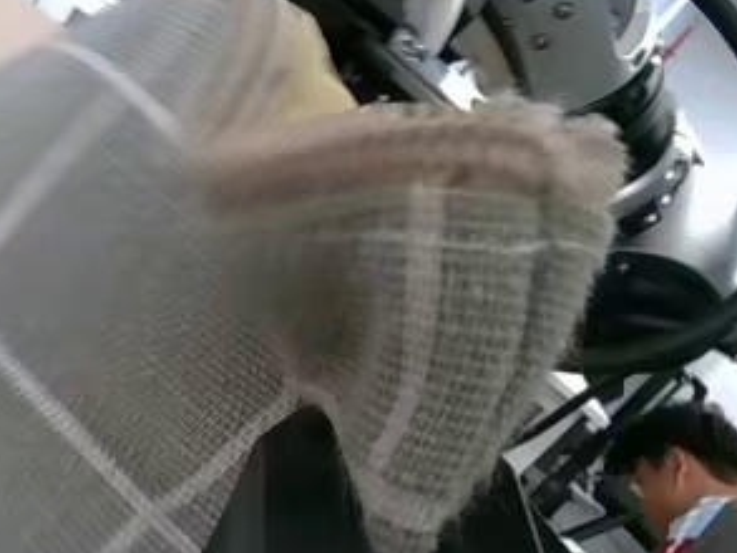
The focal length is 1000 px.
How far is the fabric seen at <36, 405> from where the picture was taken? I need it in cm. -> around 11.2 cm
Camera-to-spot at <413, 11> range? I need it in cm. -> around 23.9 cm
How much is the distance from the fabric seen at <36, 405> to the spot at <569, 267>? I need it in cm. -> around 6.9 cm
